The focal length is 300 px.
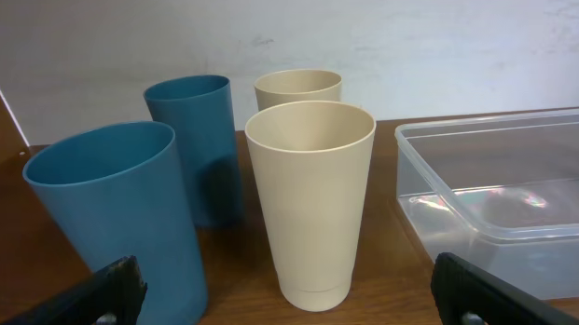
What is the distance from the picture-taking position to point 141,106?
23.73 inches

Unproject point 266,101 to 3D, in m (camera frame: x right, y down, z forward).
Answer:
(-0.022, -0.058, 0.287)

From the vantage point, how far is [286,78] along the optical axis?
33.7cm

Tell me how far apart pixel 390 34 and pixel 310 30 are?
14.6 centimetres

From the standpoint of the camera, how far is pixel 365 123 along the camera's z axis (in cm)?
21.8

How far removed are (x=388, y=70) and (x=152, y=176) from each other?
517 millimetres

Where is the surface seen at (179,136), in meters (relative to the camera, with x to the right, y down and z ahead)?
(-0.109, -0.026, 0.300)

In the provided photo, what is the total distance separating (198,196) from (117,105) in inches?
14.91

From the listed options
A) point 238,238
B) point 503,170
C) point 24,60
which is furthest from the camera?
point 24,60

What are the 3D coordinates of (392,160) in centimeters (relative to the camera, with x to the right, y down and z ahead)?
(16.6, -0.3, 48.3)

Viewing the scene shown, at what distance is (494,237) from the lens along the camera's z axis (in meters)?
0.211

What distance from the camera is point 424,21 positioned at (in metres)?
0.538

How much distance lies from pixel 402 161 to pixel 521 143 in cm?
16.9

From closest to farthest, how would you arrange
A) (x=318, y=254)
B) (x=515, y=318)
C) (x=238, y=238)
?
1. (x=515, y=318)
2. (x=318, y=254)
3. (x=238, y=238)

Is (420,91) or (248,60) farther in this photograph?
(420,91)

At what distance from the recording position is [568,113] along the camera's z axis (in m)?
0.360

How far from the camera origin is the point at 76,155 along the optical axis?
21.8cm

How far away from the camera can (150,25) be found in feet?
1.739

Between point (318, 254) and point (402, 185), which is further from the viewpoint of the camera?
point (402, 185)

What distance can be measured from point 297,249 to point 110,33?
0.537 meters

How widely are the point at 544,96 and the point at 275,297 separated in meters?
0.681

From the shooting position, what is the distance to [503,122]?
363mm

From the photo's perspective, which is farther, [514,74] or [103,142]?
[514,74]
